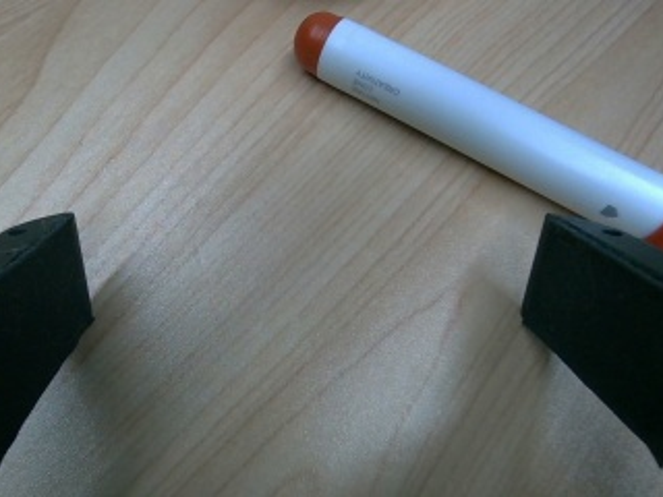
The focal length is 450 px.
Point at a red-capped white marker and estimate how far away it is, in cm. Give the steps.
Pixel: (502, 129)
Endpoints: (497, 171), (527, 108)
Size in pixels = sqrt((527 - 497)^2 + (171 - 108)^2) = 70 px
True size: about 1.5 cm
Distance = focal length * true size / size in pixels = 450 * 1.5 / 70 = 9.6 cm
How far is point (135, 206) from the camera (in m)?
0.103
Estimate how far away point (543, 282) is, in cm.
8.0
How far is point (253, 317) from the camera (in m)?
0.094
